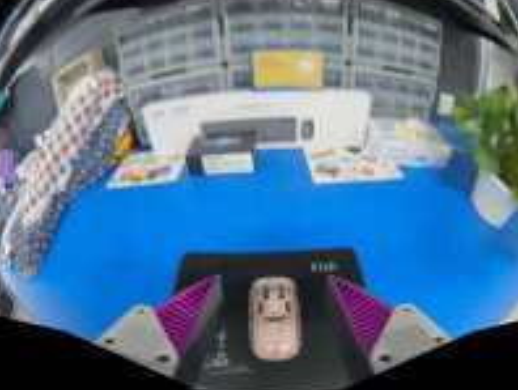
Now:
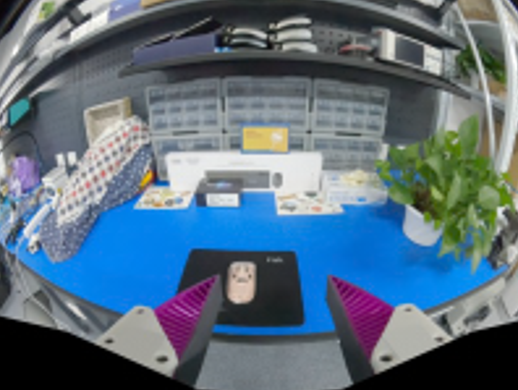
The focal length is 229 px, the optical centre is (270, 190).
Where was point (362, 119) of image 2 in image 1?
[413, 53]
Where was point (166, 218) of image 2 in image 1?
[149, 196]
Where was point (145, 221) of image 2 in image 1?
[121, 203]
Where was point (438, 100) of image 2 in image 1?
[479, 49]
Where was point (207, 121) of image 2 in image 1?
[200, 53]
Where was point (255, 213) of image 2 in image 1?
[278, 180]
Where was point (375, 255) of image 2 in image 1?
[456, 244]
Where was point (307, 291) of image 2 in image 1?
hidden
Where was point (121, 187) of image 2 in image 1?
[90, 161]
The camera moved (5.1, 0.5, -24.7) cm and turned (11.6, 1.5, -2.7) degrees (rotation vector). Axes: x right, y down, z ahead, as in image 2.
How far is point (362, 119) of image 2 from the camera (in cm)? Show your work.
In image 1: (413, 53)
Lens distortion: too large to triangulate
Depth by eye ≈ 74.2 cm
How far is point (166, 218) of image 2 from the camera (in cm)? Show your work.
In image 1: (149, 196)
Lens distortion: too large to triangulate
Depth by eye ≈ 65.9 cm
